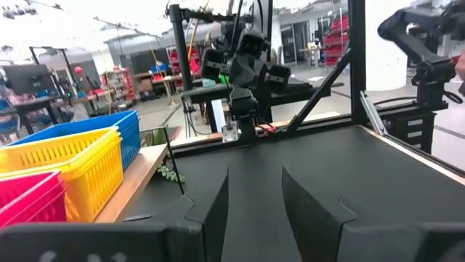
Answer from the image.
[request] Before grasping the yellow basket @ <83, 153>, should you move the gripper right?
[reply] no
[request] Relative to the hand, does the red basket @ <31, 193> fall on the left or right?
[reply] That's left.
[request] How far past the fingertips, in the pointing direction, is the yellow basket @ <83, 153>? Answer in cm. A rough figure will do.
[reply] 11 centimetres.
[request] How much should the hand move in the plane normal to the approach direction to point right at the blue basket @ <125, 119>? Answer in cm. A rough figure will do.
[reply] Move the gripper 17 centimetres left and 4 centimetres down.
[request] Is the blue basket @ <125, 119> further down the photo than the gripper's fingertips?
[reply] No.
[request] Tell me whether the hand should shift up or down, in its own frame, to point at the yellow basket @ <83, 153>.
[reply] It's down.
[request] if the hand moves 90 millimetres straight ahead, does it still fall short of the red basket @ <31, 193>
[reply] no
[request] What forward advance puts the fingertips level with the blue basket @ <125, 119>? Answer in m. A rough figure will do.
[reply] About 0.23 metres along the axis.
